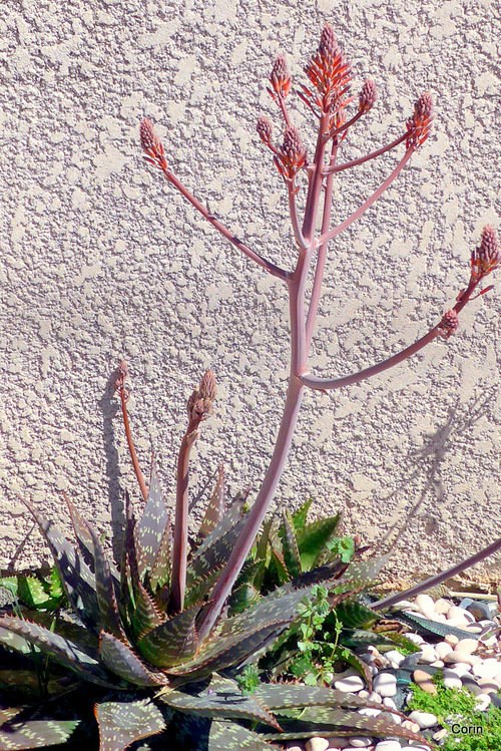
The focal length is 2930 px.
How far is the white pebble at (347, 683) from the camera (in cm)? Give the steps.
Opposite edges: (335, 688), (362, 681)
True size ~ 3.6 cm
Apparent size = sqrt((362 - 335)**2 + (688 - 681)**2) = 28 px
Distance from the camera = focal length * true size / apparent size = 2930 * 3.6 / 28 = 376.7 cm
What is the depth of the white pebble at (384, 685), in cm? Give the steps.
Opposite edges: (384, 672), (384, 697)
True size ~ 3.1 cm
Apparent size = 697 - 672 = 25 px
Distance from the camera = focal length * true size / apparent size = 2930 * 3.1 / 25 = 363.3 cm
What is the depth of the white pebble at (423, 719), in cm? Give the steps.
Opposite edges: (408, 717), (438, 723)
True size ~ 3.7 cm
Apparent size = sqrt((438 - 408)**2 + (723 - 717)**2) = 31 px
Distance from the camera = focal length * true size / apparent size = 2930 * 3.7 / 31 = 349.7 cm
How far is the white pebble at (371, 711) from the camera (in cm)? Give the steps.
Opposite edges: (358, 711), (381, 713)
True size ~ 2.9 cm
Apparent size = sqrt((381 - 358)**2 + (713 - 711)**2) = 23 px
Distance from the camera = focal length * true size / apparent size = 2930 * 2.9 / 23 = 369.4 cm
